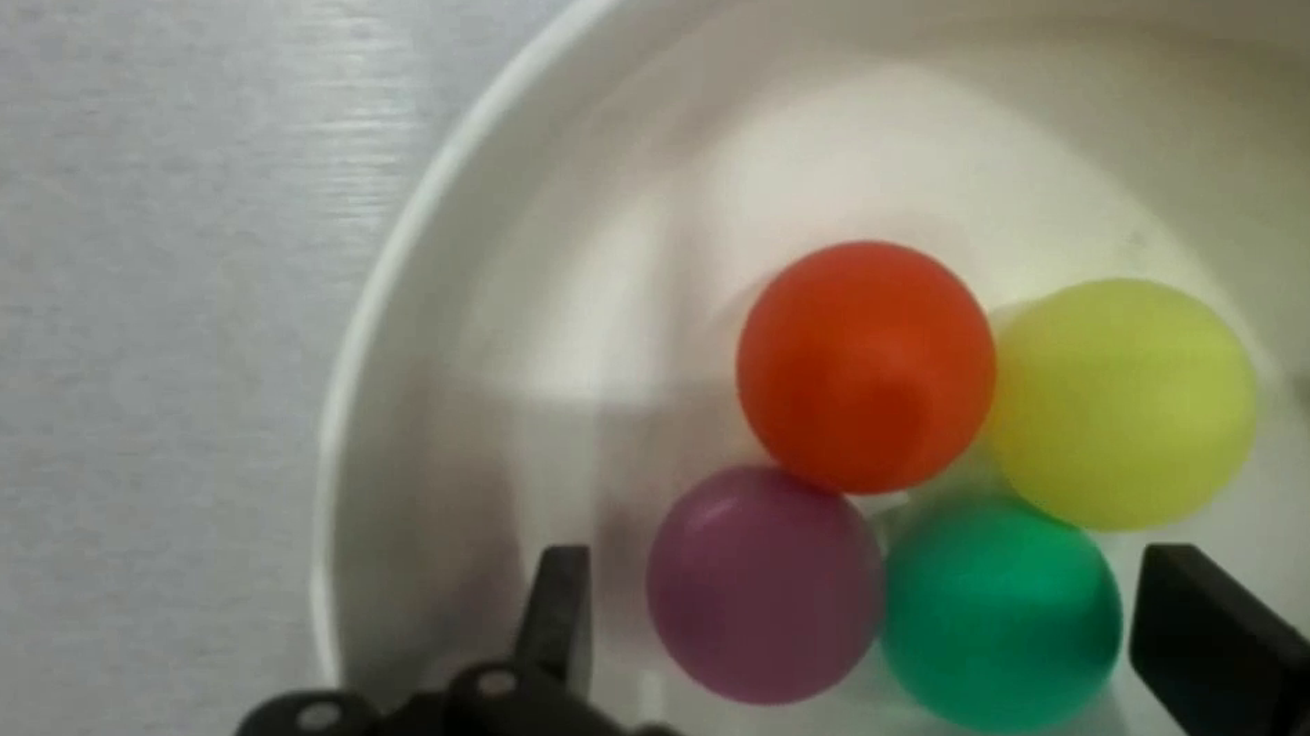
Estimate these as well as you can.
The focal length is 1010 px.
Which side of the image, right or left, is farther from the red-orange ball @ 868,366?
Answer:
Left.
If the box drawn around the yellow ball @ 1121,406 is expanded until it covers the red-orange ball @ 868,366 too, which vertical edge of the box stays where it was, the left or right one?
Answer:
Right.
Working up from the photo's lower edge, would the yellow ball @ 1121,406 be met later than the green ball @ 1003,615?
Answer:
Yes.
